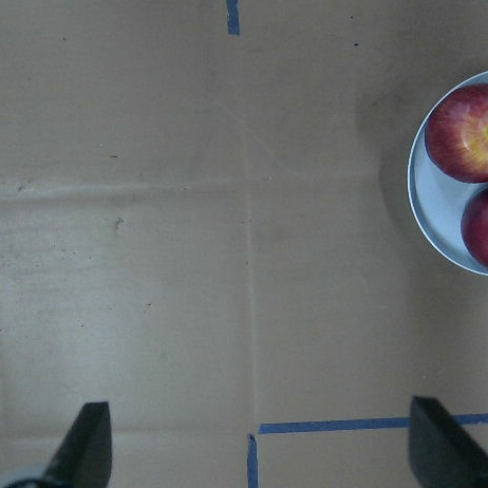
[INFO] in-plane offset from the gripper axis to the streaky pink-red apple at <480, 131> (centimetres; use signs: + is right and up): +18, +11
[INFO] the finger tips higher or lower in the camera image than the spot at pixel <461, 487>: higher
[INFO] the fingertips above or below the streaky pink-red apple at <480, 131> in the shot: below
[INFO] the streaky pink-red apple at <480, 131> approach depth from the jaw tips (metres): 0.23
